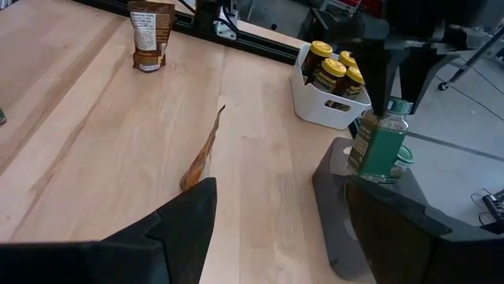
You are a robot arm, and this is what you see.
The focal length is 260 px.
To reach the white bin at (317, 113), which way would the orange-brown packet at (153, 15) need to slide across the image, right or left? Right.
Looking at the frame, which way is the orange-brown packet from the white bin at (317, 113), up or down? Up.
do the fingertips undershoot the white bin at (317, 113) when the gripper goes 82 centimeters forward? Nope.
